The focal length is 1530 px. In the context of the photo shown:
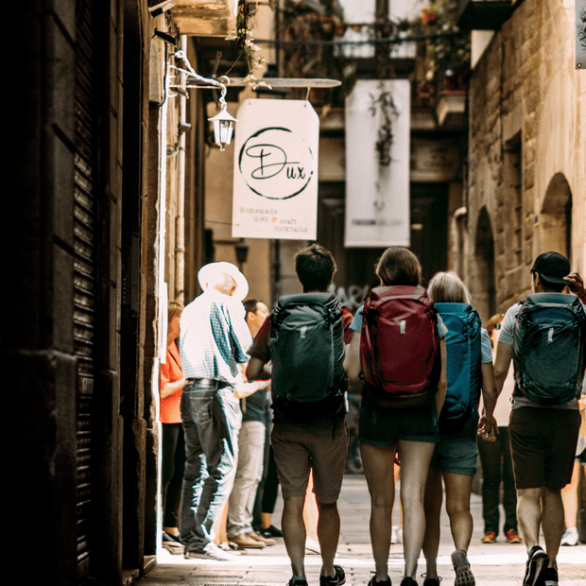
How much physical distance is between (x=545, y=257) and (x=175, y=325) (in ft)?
13.0

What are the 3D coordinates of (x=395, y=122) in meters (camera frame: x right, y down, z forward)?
(1.44, -2.40, 21.53)

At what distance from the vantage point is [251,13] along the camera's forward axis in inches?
528

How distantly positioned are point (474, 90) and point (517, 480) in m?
13.0

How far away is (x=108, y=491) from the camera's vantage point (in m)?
7.33

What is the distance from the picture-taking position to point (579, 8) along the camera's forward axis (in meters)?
9.94

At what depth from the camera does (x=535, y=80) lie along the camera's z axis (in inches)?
606

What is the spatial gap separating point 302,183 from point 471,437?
816 cm

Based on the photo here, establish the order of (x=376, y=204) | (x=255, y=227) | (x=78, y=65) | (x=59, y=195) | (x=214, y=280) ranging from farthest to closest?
(x=376, y=204) → (x=255, y=227) → (x=214, y=280) → (x=78, y=65) → (x=59, y=195)

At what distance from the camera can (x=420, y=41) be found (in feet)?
75.6

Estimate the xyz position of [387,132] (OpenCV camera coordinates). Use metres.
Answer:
(1.32, -2.26, 21.54)

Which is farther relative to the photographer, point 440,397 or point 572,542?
point 572,542

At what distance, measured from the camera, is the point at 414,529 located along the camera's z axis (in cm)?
766

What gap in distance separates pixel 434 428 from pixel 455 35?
49.4 feet

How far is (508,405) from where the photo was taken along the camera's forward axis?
1250cm

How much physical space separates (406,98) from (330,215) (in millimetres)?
3378

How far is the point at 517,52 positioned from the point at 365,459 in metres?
9.71

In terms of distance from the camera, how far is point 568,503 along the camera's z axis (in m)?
11.9

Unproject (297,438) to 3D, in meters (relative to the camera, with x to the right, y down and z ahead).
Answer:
(0.02, 0.72, 7.64)

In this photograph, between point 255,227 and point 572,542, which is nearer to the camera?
point 572,542

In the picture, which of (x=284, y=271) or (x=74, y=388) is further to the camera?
(x=284, y=271)

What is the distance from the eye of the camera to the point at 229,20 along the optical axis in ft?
41.2

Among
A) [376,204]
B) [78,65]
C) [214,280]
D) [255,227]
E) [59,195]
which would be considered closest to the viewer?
[59,195]
